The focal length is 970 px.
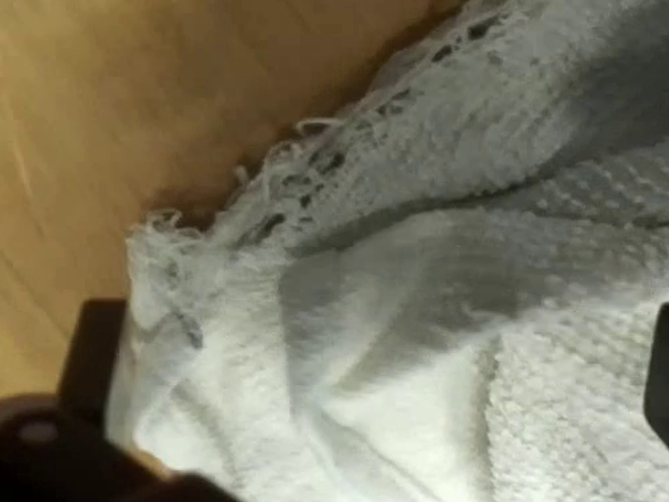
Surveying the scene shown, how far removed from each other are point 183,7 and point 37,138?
0.159 feet

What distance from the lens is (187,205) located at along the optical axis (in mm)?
242

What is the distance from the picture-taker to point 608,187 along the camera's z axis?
229 mm

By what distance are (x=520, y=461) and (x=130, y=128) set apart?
138 mm

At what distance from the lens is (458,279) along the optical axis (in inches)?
9.35

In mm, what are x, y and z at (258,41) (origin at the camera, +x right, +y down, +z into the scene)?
(-18, -49, 224)

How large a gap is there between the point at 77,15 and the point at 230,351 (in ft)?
0.32

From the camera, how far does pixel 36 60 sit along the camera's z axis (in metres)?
0.22

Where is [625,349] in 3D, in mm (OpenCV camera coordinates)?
(72, 24, 258)

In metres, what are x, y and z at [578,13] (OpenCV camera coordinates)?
(0.055, -0.054, 0.228)

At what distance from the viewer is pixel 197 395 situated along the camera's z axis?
0.875 feet

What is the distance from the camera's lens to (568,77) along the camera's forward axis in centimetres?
23.5

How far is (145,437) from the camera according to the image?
10.48 inches

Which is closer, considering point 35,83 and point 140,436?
point 35,83

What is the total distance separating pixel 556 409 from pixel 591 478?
0.078 ft

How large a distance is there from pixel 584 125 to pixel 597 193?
0.02 m

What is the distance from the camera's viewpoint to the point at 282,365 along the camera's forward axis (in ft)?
0.87

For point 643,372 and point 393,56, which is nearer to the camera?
point 393,56

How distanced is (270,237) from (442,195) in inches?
1.73

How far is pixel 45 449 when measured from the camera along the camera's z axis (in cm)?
11.0
